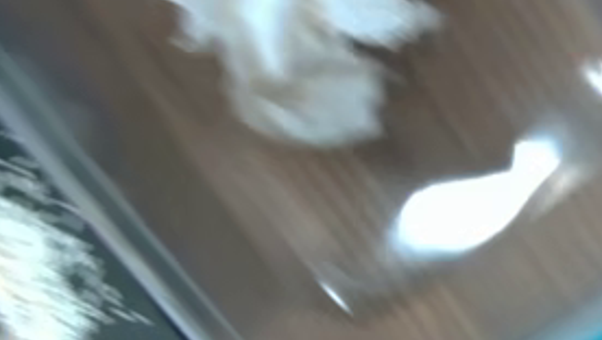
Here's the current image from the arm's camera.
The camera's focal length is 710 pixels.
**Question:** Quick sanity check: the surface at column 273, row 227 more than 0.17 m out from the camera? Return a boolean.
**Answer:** true

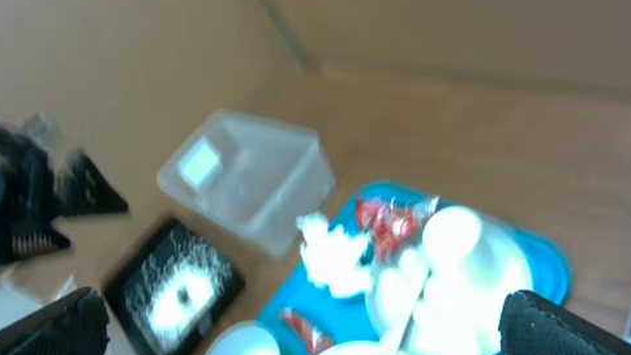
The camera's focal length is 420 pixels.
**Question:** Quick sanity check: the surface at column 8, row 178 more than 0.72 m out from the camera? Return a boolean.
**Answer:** false

